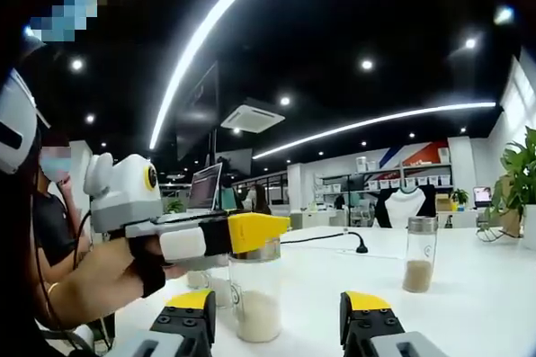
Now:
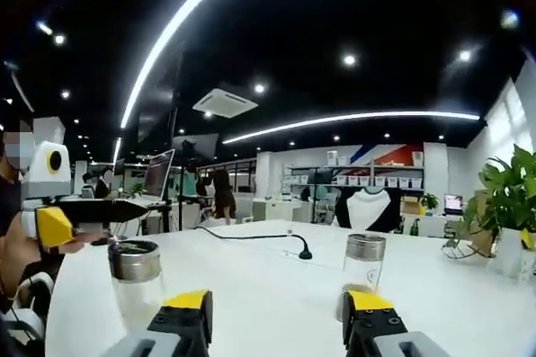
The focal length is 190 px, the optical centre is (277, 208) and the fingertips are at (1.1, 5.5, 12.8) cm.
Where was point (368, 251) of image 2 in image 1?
[425, 226]
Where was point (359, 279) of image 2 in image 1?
[418, 255]
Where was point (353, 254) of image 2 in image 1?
[414, 230]
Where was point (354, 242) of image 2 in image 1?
[415, 220]
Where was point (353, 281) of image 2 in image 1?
[414, 257]
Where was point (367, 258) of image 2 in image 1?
[424, 232]
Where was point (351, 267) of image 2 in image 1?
[411, 244]
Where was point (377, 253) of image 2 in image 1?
[432, 227]
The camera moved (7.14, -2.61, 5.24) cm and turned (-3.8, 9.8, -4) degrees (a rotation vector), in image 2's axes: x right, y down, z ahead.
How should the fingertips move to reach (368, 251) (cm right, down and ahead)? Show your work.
Match in image 1: (425, 226)
Lens distortion: too large to triangulate
Estimated depth ≈ 20.6 cm
Right of the camera ≈ 10.9 cm
Down from the camera ≈ 5.2 cm
From the fingertips = (right, down, depth) - fingertips = (10.9, 5.2, 20.6) - (1.1, 5.5, 12.8) = (9.8, -0.3, 7.8) cm
Between the fingers? no
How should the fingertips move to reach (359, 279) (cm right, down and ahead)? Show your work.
Match in image 1: (418, 255)
Lens distortion: too large to triangulate
Estimated depth ≈ 21.2 cm
Right of the camera ≈ 10.3 cm
Down from the camera ≈ 9.0 cm
From the fingertips = (right, down, depth) - fingertips = (10.3, 9.0, 21.2) - (1.1, 5.5, 12.8) = (9.2, 3.5, 8.4) cm
Between the fingers? no
